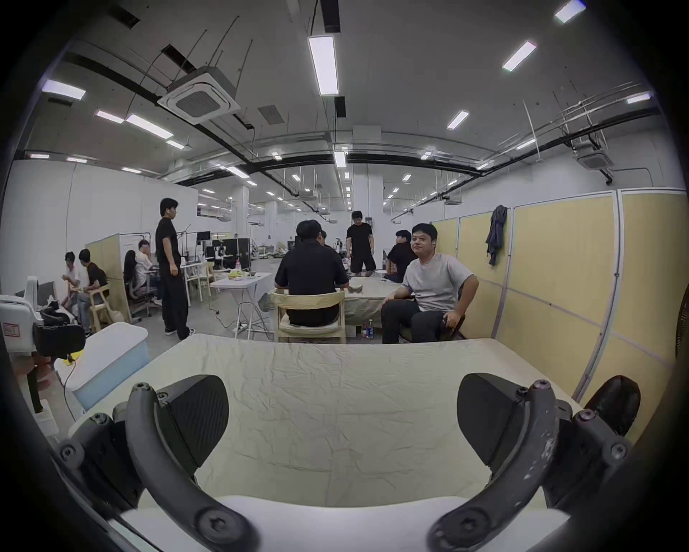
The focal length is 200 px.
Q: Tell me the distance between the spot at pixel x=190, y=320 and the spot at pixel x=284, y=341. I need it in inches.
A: Close to 79.8 inches.
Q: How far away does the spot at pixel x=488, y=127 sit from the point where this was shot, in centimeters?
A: Close to 452.5 centimeters.
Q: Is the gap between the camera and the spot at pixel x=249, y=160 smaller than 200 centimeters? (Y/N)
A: N
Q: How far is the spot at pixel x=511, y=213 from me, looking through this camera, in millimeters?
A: It's about 1266 millimeters away.
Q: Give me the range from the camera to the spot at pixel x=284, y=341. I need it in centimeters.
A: About 154.1 centimeters from the camera.
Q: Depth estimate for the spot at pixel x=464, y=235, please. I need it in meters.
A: The camera is 2.086 meters from the spot at pixel x=464, y=235.
